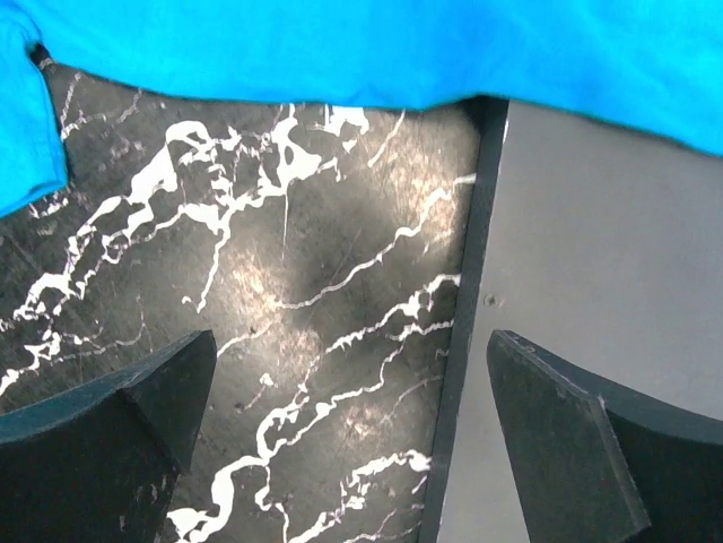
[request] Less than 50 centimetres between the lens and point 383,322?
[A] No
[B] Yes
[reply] [B] Yes
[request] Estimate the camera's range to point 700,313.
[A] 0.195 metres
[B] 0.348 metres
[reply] [A] 0.195 metres
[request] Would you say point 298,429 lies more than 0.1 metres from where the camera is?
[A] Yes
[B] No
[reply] [A] Yes
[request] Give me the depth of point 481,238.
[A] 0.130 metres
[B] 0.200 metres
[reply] [B] 0.200 metres
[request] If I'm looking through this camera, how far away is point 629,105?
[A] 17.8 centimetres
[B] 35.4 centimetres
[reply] [A] 17.8 centimetres
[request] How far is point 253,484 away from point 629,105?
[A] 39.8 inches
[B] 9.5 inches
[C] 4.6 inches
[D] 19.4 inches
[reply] [B] 9.5 inches
